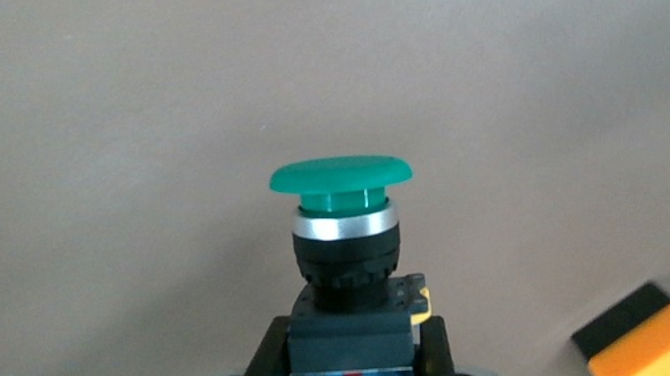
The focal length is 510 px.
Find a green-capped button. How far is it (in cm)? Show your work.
Location: (339, 186)
Opposite edges: (270, 186), (385, 186)
Apparent size = 385 - 270 = 115 px
True size ≈ 3.0 cm
Distance from the camera = focal length * true size / apparent size = 510 * 3.0 / 115 = 13.3 cm
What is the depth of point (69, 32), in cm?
31.2
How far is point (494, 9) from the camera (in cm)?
31.5
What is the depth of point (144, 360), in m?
0.36
